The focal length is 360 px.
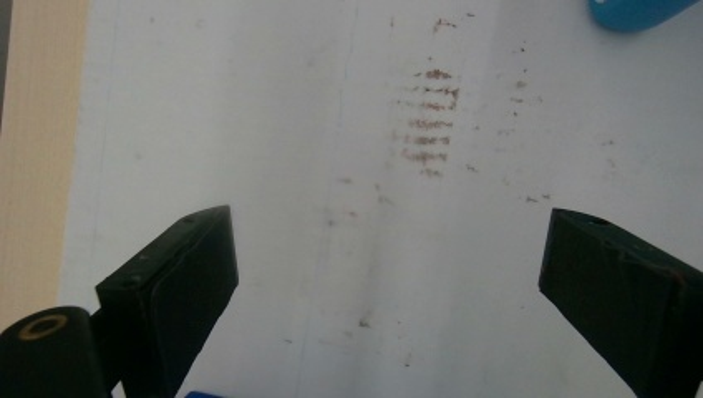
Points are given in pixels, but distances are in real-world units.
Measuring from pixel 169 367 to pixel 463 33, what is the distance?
0.248 m

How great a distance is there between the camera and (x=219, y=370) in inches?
10.75

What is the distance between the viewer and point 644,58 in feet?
0.745

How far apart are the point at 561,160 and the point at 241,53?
0.762 feet

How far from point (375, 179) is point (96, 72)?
227 mm

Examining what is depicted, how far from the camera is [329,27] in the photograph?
249mm

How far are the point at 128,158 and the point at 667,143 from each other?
1.229 feet

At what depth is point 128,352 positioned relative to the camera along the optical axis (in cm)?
6.2

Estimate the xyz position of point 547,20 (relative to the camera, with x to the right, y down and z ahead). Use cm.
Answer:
(12.8, -11.6, 23.2)

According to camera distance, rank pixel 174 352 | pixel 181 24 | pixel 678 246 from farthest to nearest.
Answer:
pixel 181 24 > pixel 678 246 > pixel 174 352

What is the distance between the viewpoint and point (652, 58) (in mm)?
226

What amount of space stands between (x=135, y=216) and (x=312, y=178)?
0.467ft

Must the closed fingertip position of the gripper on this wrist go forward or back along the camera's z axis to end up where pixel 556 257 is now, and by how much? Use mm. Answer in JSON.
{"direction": "back", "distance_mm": 31}

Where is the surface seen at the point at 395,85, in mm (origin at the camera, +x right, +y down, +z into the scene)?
(30, -78, 246)

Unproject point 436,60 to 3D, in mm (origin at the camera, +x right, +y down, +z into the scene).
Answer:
(57, -94, 242)

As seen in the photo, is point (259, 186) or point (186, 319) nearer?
point (186, 319)

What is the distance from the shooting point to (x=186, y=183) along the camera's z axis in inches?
10.56

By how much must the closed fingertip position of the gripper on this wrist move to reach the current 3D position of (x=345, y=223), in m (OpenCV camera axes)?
(-0.014, 0.009, 0.141)

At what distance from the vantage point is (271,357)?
26.7 centimetres

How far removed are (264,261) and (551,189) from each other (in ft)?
0.671

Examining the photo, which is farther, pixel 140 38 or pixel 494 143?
pixel 140 38

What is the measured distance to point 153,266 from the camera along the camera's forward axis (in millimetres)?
66

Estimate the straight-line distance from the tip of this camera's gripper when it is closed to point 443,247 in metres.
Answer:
0.147

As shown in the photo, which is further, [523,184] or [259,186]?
[259,186]

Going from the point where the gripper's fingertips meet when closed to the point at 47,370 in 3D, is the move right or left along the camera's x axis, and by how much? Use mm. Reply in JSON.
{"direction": "left", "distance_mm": 52}

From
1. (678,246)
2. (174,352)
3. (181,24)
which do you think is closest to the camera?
(174,352)

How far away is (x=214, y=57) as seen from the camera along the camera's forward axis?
0.260 m
